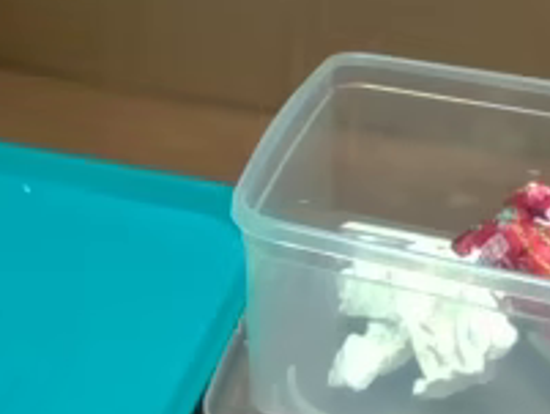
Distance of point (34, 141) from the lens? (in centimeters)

58.9

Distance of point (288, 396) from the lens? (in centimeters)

35.9

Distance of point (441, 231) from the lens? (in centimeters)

48.7

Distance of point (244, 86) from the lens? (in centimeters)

65.4

